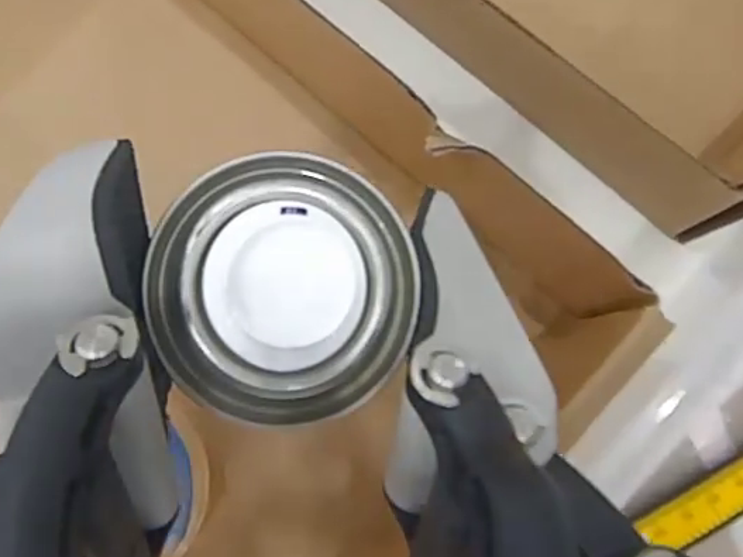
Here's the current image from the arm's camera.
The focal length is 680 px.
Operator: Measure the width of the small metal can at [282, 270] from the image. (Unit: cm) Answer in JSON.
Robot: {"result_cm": 5}
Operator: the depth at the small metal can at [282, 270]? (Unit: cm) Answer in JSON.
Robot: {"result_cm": 11}
